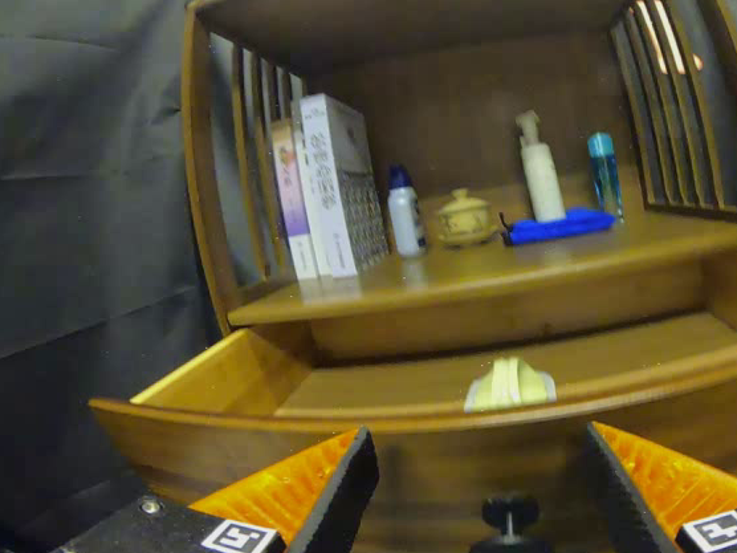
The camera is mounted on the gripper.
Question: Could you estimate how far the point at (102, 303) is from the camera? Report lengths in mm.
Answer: 846 millimetres

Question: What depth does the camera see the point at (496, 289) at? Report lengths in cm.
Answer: 35 centimetres

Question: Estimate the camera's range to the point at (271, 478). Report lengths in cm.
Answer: 11 centimetres

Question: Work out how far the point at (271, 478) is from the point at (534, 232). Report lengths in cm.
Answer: 47 centimetres

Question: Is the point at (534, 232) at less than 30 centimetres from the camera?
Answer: no

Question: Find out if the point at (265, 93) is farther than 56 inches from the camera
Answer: no

